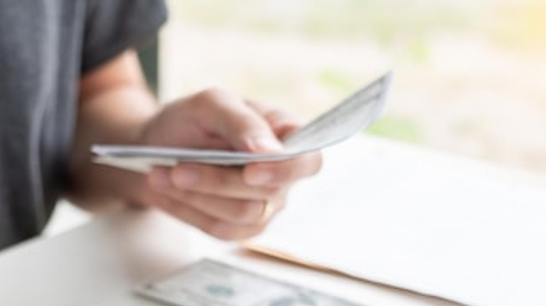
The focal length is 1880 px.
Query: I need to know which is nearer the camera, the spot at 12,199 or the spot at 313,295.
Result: The spot at 313,295 is closer.
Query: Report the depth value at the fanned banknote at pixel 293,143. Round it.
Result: Its depth is about 0.93 meters.
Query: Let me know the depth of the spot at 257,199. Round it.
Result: Approximately 0.93 meters.
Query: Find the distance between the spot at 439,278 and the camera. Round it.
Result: The depth is 0.92 meters.
